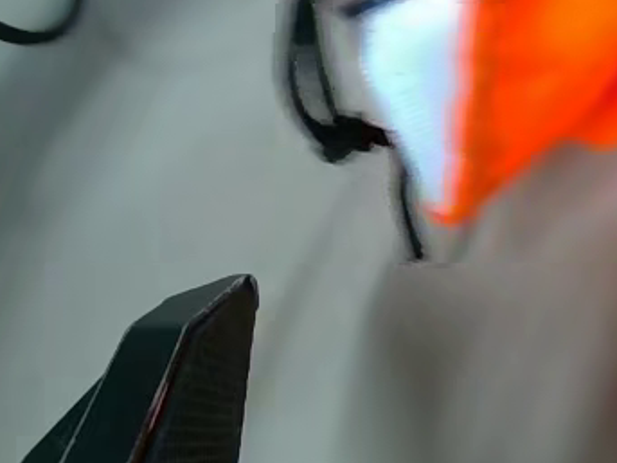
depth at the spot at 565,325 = 0.11 meters
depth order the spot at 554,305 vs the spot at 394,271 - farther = the spot at 394,271
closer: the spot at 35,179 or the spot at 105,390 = the spot at 105,390
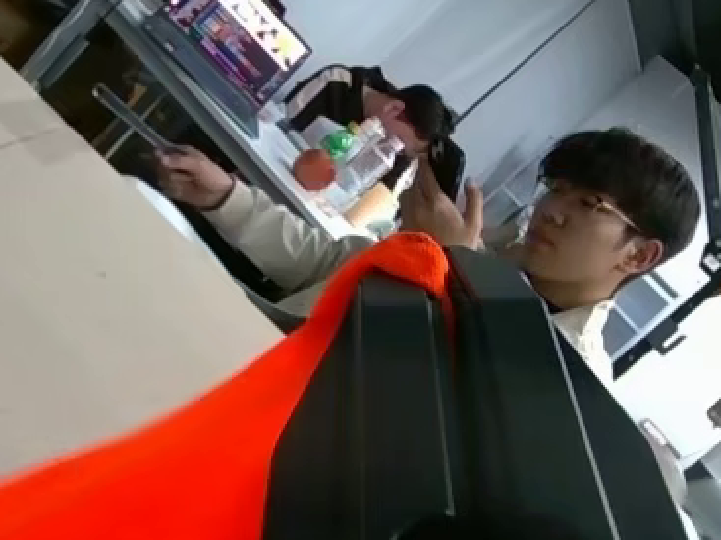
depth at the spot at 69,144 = 0.62 meters
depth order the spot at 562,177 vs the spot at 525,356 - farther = the spot at 562,177
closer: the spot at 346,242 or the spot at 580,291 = the spot at 580,291
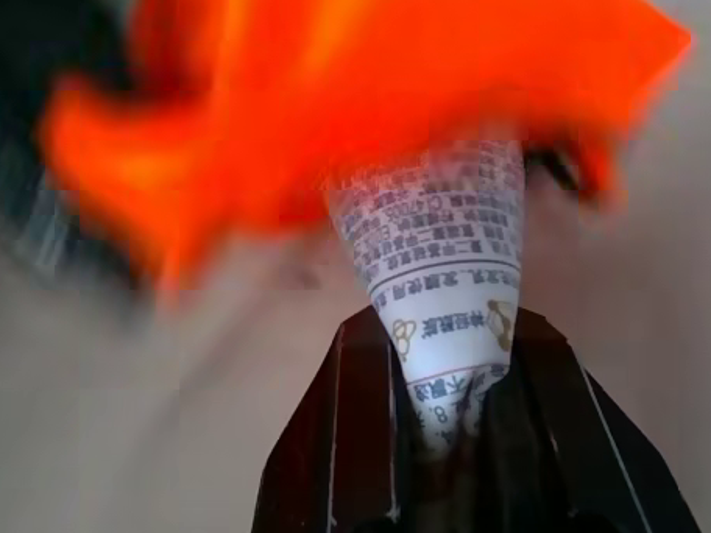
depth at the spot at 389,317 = 0.07 meters
